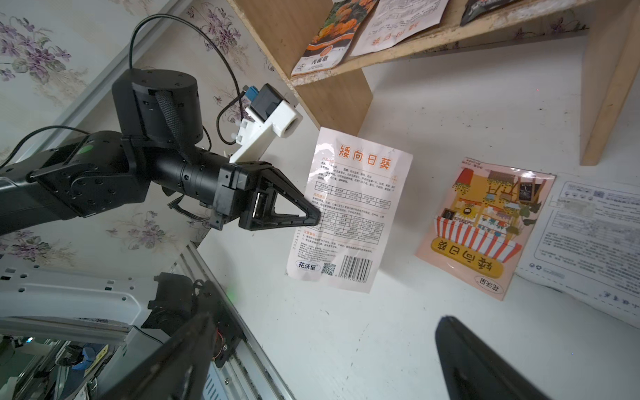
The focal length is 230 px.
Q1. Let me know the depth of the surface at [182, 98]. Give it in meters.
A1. ~0.219 m

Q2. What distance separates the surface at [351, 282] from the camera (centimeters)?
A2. ~29.5 cm

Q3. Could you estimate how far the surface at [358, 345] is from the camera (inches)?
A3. ~13.5 in

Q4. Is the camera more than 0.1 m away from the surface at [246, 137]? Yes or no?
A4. yes

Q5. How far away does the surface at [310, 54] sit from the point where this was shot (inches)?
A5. ~15.4 in

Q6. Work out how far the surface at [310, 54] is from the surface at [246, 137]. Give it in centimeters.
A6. ~22.2 cm

